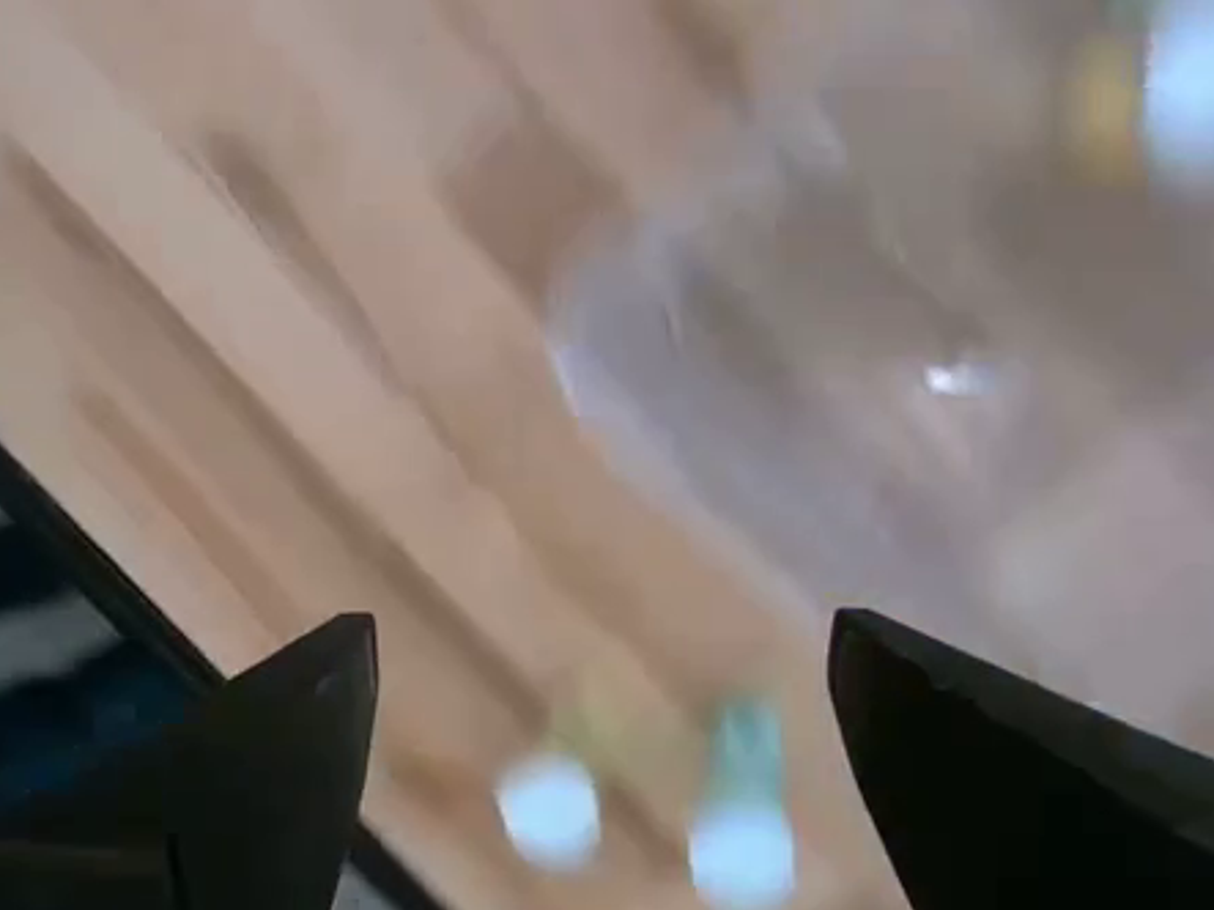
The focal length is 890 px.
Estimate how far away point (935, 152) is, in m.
0.220
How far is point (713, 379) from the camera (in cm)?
25.2
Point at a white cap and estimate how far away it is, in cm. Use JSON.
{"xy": [546, 793], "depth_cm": 23.6}
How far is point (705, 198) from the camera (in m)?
0.237
